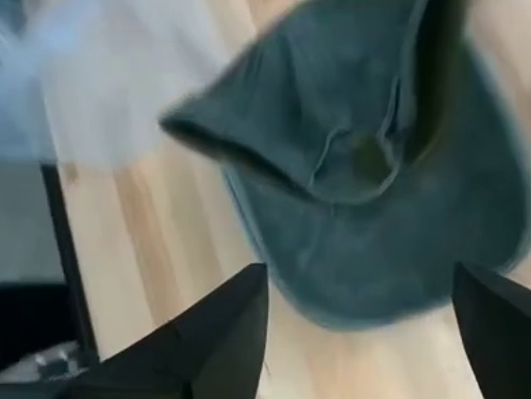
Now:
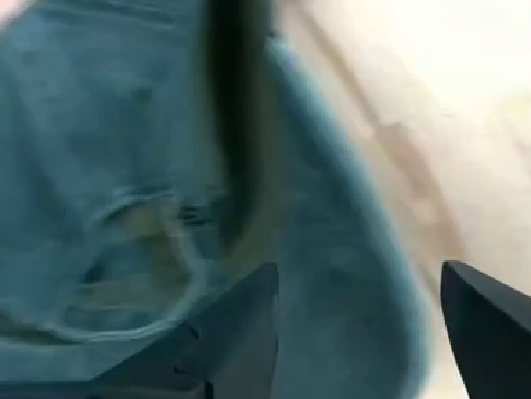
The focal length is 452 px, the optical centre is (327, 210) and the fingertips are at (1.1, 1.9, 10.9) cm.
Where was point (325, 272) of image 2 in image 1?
[476, 175]
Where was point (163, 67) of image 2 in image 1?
[385, 44]
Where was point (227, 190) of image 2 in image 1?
[414, 124]
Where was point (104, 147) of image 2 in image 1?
[339, 95]
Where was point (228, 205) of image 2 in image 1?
[413, 134]
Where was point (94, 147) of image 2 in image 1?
[333, 94]
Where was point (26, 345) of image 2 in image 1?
[294, 200]
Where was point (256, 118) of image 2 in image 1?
[442, 76]
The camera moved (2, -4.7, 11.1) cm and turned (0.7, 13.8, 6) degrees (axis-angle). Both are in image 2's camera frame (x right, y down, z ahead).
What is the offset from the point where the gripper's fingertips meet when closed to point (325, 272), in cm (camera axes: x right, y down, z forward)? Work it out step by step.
In image 1: (476, 175)
Lens distortion: small
With the camera's turn undone = (476, 175) rotated by (-0.7, -13.8, -6) degrees = (358, 173)
Disparity in y = 173 - 272 = -99 px
Pixels from centre = 173 - 210 = -37 px
Depth = (focal length * move down - pixels from centre * move ahead) / disparity = (452 * (-4.7) - (-37) * 11.1) / (-99) = (-2124.4 - (-410.7)) / (-99) = -1713.7 / (-99) = 17.3 cm
Right of the camera = (x - centre x) * depth / focal length = (325 - 327) * 17.3 / 452 = -0.1 cm
Down from the camera = (y - centre y) * depth / focal length = (272 - 210) * 17.3 / 452 = 2.4 cm
Offset = (right, down, depth) - fingertips = (-0.1, 2.4, 17.3) - (1.1, 1.9, 10.9) = (-1.2, 0.5, 6.4) cm
Between the fingers? no
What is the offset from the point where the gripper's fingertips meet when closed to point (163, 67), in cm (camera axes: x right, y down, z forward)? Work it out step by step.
In image 1: (385, 44)
Lens distortion: small
With the camera's turn undone = (385, 44) rotated by (-0.7, -13.8, -6) degrees = (258, 50)
Disparity in x = 258 - 163 = 95 px
Pixels from centre = 258 - 327 = -69 px
Depth = (focal length * move right - pixels from centre * move ahead) / disparity = (452 * 2 - (-69) * 11.1) / 95 = (904 - (-765.9)) / 95 = 1669.9 / 95 = 17.6 cm
Right of the camera = (x - centre x) * depth / focal length = (163 - 327) * 17.6 / 452 = -6.4 cm
Down from the camera = (y - centre y) * depth / focal length = (67 - 210) * 17.6 / 452 = -5.6 cm
Offset = (right, down, depth) - fingertips = (-6.4, -5.6, 17.6) - (1.1, 1.9, 10.9) = (-7.5, -7.5, 6.7) cm
Between the fingers? no
